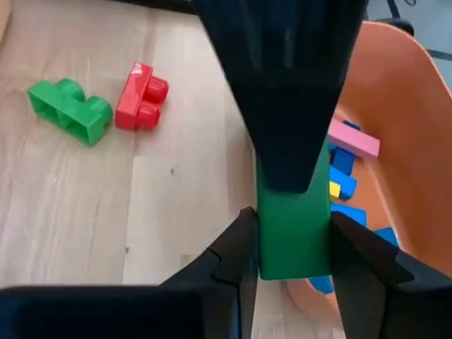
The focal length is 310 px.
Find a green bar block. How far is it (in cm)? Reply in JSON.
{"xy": [292, 214], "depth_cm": 9.8}
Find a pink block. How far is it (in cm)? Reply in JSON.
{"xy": [348, 138], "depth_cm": 35.1}
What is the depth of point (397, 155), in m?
0.353
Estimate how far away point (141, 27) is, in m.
0.368
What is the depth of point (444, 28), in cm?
204.3
